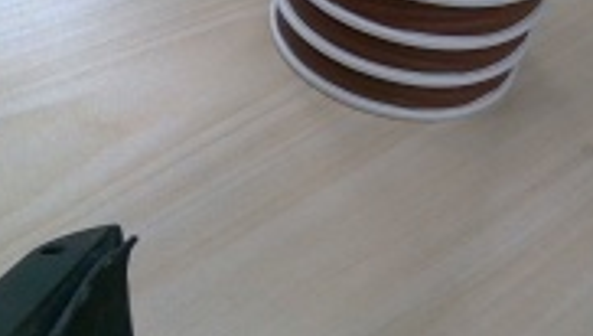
Does the spot at pixel (105, 8) appear closer to the camera than the spot at pixel (545, 243) in this picture?
nope

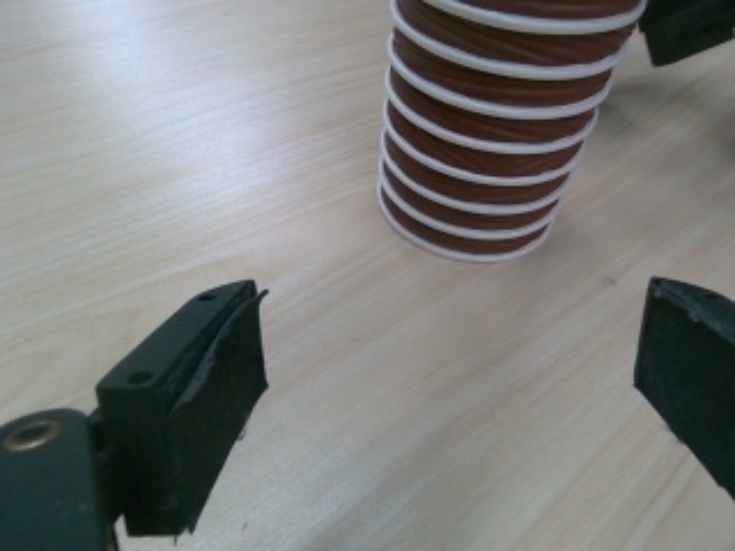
Does the spot at pixel (297, 180) appear closer to the camera than the spot at pixel (246, 480) in this picture?
nope

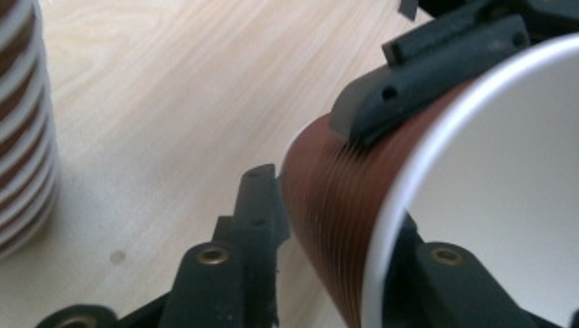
Does the spot at pixel (431, 95) appear closer to the camera than the spot at pixel (326, 11) in this picture?
yep

